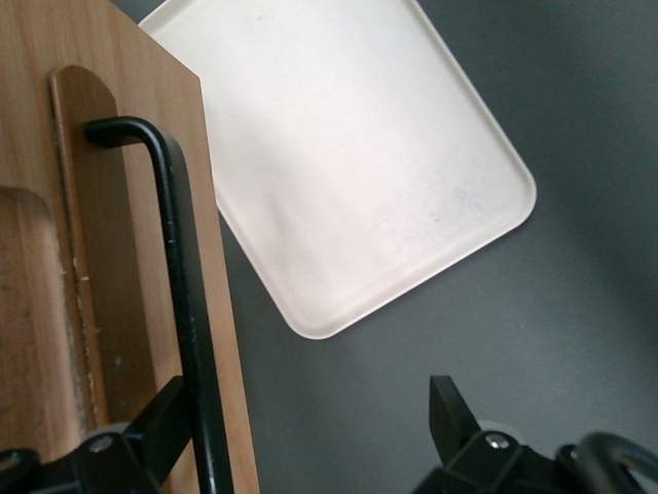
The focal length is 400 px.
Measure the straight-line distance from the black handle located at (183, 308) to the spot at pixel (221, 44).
371 millimetres

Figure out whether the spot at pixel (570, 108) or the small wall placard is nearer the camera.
Small wall placard not found

